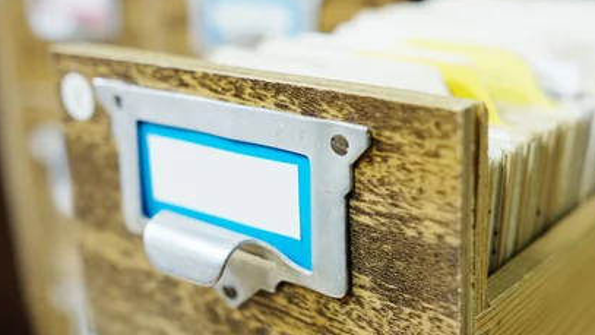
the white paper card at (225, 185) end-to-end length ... 5.0 cm.
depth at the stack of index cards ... 47.5 cm.
